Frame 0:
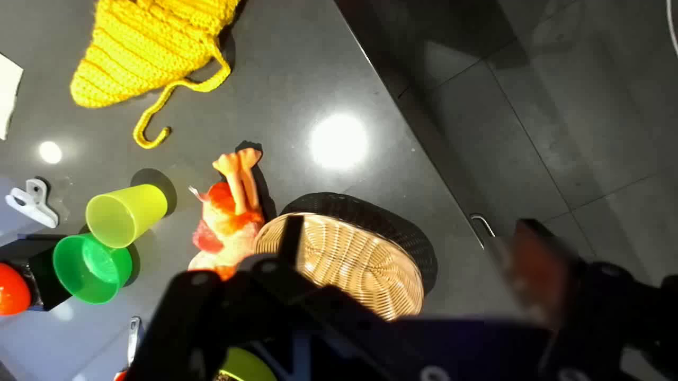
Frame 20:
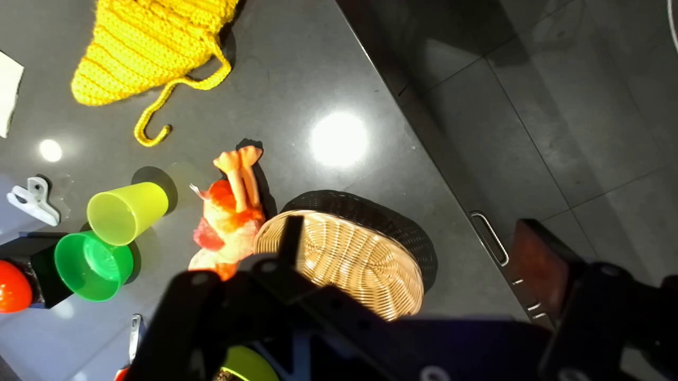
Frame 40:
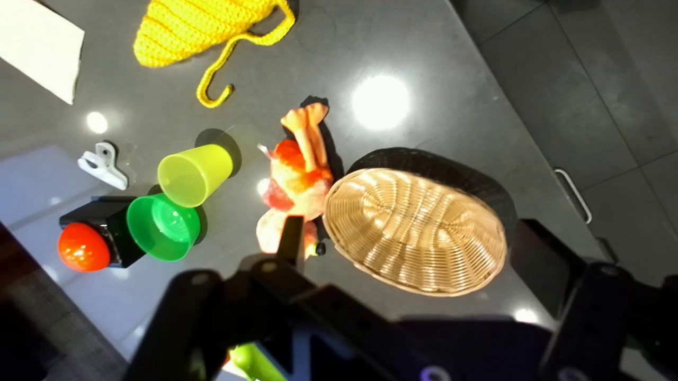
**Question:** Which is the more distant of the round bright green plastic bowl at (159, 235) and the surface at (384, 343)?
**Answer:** the round bright green plastic bowl at (159, 235)

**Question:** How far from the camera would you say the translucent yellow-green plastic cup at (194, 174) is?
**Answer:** around 55 centimetres

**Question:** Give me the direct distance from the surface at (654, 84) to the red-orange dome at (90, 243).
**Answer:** around 154 centimetres

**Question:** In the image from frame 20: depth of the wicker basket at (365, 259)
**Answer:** around 53 centimetres

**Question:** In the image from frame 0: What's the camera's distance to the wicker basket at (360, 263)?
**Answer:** around 53 centimetres

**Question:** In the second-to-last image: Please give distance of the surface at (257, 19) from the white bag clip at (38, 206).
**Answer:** around 47 centimetres

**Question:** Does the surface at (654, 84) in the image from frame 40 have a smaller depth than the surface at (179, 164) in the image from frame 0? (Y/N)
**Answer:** N

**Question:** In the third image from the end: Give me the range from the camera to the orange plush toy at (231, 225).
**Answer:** around 49 centimetres

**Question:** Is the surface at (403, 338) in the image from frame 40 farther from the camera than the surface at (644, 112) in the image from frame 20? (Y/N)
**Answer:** N

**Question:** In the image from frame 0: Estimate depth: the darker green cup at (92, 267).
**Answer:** around 63 centimetres

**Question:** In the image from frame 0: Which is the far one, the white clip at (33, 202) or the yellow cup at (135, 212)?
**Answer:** the white clip

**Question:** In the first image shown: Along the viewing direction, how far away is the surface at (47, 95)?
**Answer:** around 57 centimetres

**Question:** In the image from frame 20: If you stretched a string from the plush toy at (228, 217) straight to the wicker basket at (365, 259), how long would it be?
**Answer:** around 19 centimetres

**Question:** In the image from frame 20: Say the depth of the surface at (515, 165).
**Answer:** around 140 centimetres

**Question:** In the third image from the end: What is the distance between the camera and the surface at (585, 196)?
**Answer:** around 138 centimetres

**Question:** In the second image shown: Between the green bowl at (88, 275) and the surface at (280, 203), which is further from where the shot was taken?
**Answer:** the green bowl at (88, 275)

